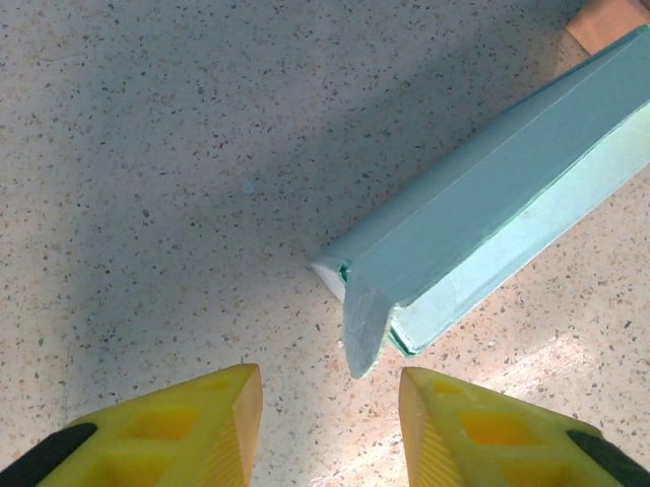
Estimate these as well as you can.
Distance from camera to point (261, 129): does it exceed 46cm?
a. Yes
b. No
b

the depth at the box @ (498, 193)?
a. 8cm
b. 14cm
b

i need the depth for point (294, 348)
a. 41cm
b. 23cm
b

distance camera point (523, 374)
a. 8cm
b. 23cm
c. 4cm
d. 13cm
b

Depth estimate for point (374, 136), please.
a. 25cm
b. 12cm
a

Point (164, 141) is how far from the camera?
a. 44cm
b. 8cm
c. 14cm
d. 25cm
d

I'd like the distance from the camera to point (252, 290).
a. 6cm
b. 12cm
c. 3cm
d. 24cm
d

